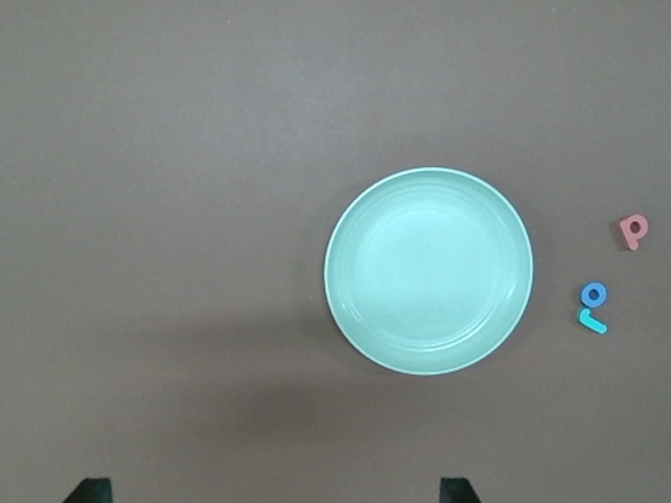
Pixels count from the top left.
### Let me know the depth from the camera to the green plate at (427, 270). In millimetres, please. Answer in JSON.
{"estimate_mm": 546}

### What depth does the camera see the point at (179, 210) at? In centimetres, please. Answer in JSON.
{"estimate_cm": 53.2}

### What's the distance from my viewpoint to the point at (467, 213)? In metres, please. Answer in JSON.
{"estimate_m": 0.541}

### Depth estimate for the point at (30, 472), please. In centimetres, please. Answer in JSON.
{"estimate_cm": 55.0}

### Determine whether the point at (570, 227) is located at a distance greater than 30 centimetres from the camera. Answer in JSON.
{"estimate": true}

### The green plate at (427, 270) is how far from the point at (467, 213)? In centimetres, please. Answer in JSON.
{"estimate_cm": 6.7}

